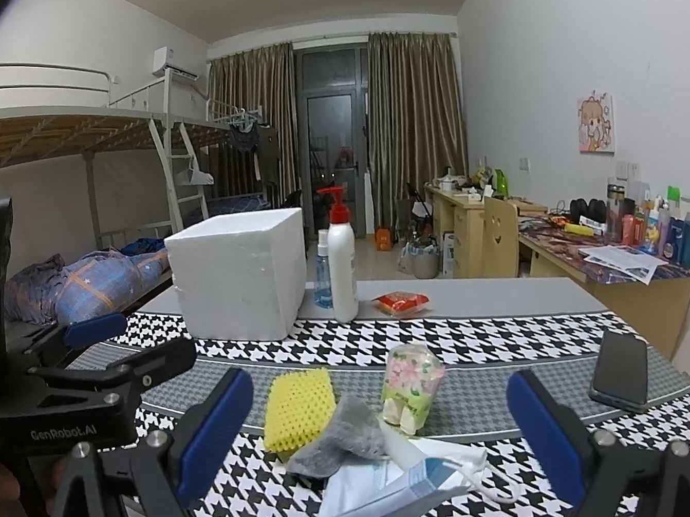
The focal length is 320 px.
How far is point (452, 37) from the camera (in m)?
3.061
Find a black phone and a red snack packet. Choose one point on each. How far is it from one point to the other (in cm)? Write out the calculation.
Black phone: pixel (619, 380), depth ≈ 27.0 cm
Red snack packet: pixel (399, 303), depth ≈ 47.7 cm
Difference in the image plane ≈ 25.7 cm
Depth difference = 47.7 − 27.0 = 20.7 cm
Straight-line distance = √(difference in the image plane² + depth difference²) = √(25.7² + 20.7²) = 33.0 cm
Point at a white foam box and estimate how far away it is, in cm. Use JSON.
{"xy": [240, 268], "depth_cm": 37.9}
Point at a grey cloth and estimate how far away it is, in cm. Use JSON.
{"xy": [354, 431], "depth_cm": 21.3}
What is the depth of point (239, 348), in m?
0.402
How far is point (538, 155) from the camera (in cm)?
180.3
